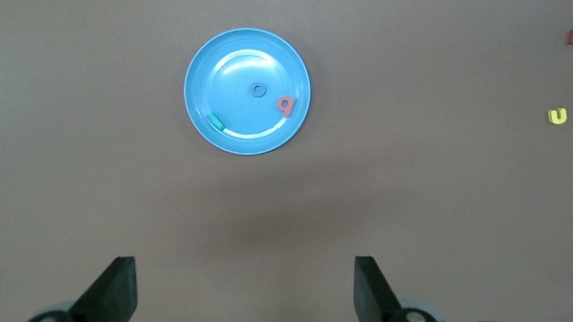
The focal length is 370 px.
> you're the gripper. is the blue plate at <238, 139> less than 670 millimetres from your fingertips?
yes
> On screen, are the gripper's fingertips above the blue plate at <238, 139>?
no
